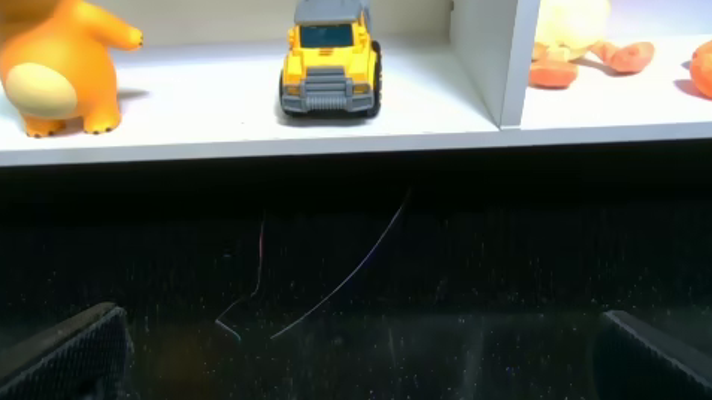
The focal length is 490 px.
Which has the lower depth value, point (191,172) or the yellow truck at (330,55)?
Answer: the yellow truck at (330,55)
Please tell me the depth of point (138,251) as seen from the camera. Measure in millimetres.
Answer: 358 mm
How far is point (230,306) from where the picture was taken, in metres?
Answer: 0.310 m
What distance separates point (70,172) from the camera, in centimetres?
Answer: 45.6 cm
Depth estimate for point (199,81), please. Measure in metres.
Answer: 0.378 m
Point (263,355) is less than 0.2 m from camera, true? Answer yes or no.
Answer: no
